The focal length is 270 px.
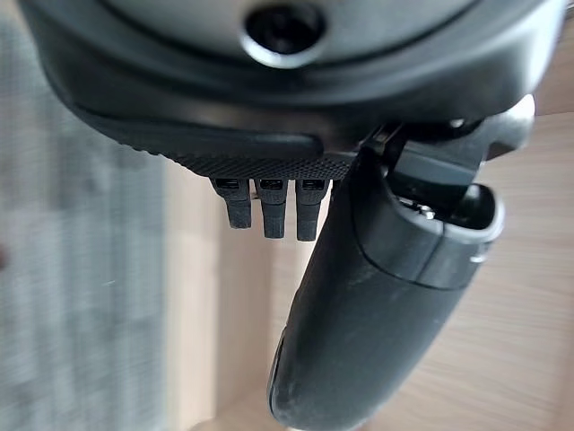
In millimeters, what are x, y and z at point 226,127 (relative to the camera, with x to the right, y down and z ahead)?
(-14, -20, 53)

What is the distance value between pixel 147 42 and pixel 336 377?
0.271 feet

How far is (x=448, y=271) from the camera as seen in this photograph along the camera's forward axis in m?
0.056

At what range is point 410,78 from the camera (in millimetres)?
43

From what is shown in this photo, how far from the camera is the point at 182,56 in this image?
0.143 ft

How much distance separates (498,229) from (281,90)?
0.166 ft

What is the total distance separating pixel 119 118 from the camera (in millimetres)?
53

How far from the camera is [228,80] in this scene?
0.045m

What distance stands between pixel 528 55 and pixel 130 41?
61mm

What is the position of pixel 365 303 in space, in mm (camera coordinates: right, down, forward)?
(15, 17, 61)

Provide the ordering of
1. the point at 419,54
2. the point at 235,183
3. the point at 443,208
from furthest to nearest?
the point at 235,183 > the point at 443,208 > the point at 419,54

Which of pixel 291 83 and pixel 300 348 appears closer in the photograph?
pixel 291 83

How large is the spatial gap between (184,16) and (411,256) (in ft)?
0.181

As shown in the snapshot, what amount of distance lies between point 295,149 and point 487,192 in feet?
0.143

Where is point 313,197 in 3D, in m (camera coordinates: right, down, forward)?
(0.007, -0.015, 0.142)

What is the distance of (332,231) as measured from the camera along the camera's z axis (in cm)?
6.4

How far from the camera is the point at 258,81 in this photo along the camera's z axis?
0.150 feet

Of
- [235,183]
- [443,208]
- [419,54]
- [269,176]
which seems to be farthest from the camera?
[235,183]

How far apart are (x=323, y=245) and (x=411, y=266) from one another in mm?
20

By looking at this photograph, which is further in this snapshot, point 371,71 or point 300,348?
point 300,348

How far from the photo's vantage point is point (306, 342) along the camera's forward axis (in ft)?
0.238

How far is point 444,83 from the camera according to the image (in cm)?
4.4
